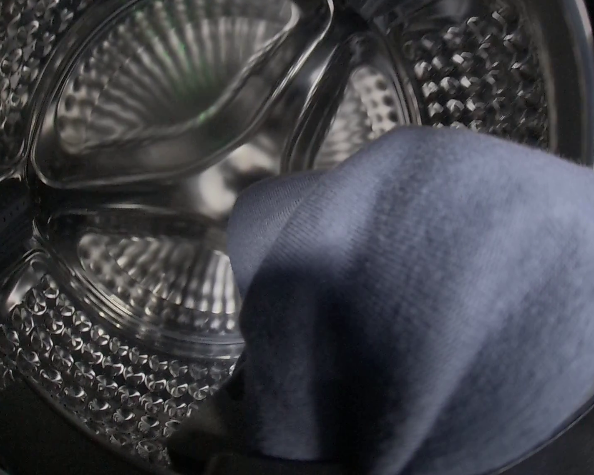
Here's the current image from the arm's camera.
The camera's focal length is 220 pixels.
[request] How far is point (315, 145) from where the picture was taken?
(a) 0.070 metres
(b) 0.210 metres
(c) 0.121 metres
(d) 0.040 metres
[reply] b
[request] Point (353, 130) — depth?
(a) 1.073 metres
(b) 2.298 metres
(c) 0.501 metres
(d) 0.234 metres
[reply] d
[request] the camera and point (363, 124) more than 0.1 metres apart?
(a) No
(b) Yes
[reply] b
